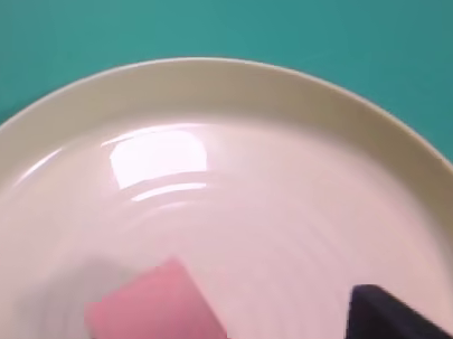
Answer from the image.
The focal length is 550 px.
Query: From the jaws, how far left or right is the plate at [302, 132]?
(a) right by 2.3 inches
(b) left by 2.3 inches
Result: (a)
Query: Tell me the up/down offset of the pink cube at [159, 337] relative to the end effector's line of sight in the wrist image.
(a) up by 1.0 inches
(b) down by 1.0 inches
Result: (b)
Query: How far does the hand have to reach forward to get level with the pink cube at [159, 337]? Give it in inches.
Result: 0.3 inches
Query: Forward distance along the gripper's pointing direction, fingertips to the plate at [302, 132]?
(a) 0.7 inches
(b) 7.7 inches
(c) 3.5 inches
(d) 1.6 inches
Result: (c)
